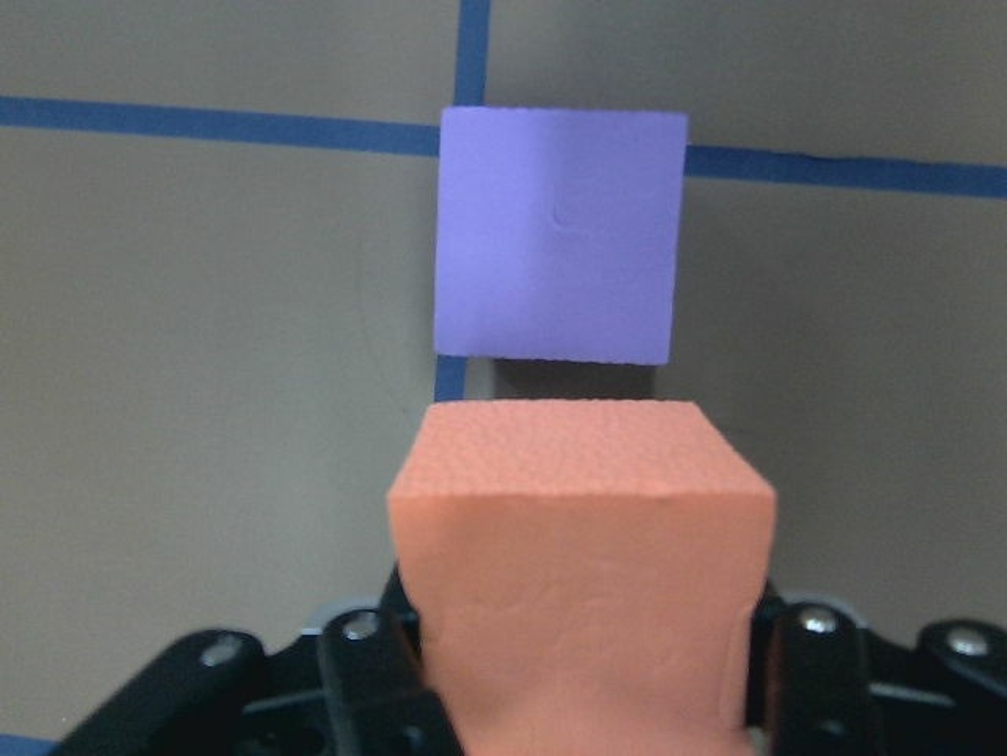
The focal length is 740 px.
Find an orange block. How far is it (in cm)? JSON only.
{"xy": [582, 542], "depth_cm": 11.0}
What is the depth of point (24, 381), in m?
0.258
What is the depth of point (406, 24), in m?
0.233
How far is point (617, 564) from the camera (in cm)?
11.0
